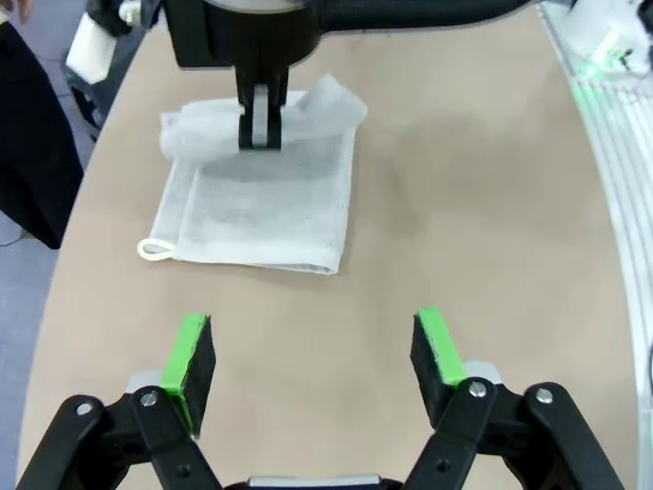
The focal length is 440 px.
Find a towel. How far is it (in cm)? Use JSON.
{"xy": [251, 208], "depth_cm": 42.1}
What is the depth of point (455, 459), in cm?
7.3
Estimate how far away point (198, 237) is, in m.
0.41
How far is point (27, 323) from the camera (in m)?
1.21
